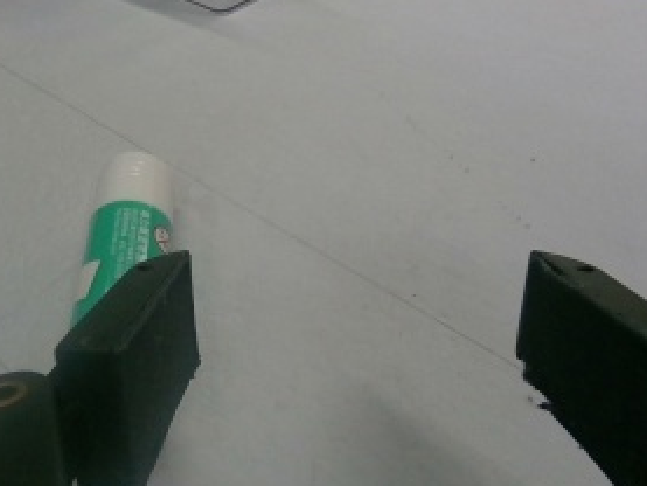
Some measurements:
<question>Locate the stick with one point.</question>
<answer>[120, 227]</answer>
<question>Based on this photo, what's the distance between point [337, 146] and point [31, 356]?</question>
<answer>139 mm</answer>
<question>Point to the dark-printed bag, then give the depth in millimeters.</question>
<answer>This image doesn't seem to have a dark-printed bag in it.</answer>
